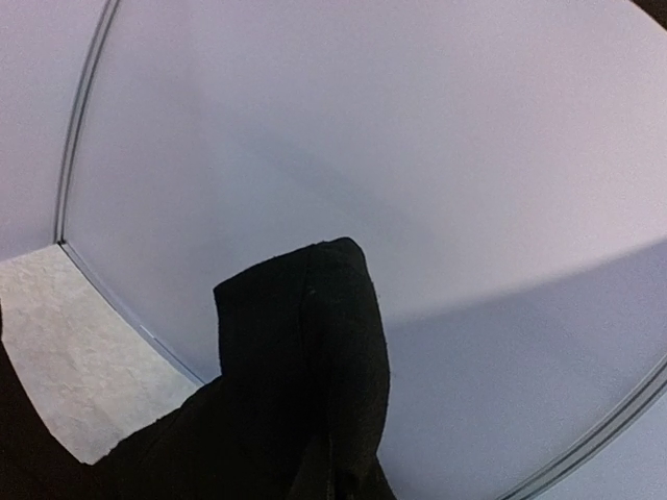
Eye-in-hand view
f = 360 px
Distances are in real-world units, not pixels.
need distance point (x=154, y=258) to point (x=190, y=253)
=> Around 10.4 centimeters.
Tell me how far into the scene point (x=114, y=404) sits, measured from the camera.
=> 51.7 centimeters or so.
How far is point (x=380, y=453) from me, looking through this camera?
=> Estimated at 56.3 centimeters.
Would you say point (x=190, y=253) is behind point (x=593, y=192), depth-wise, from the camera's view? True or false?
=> true
